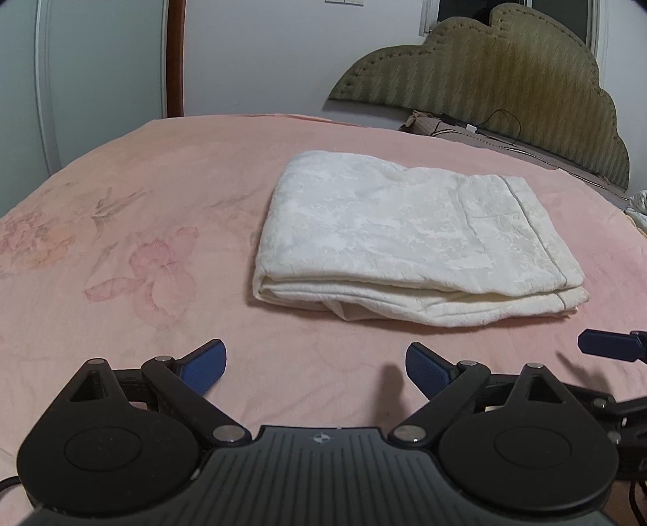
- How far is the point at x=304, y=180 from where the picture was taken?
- around 10.8 in
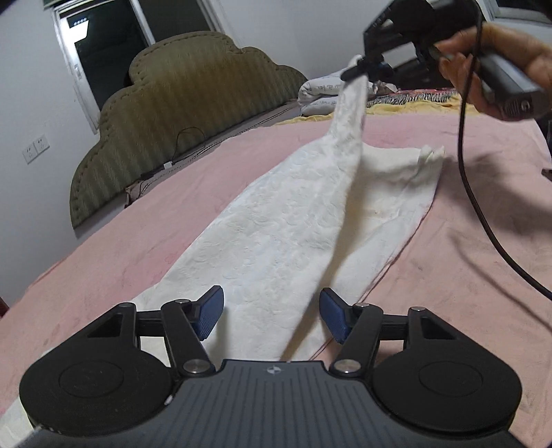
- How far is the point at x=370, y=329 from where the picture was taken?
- around 3.1 in
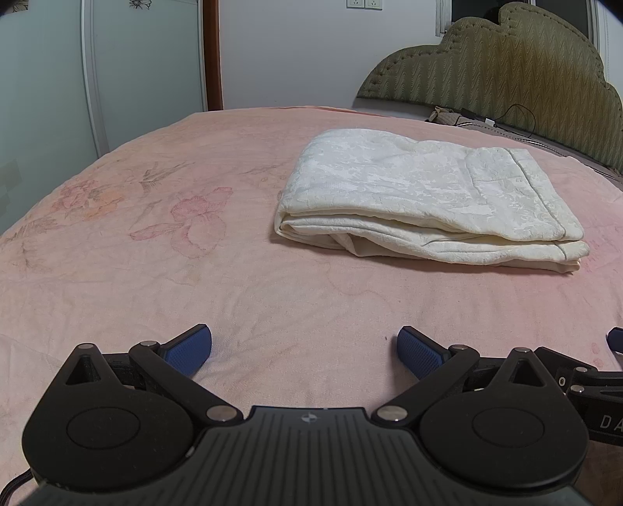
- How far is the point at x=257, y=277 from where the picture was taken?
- around 7.6 in
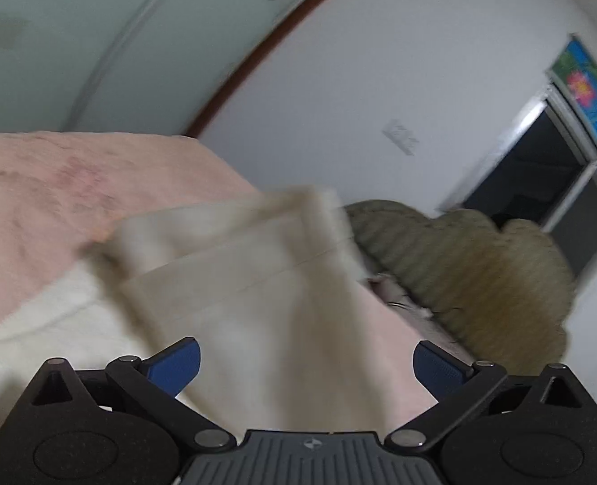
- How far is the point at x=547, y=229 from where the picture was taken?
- around 62.7 in
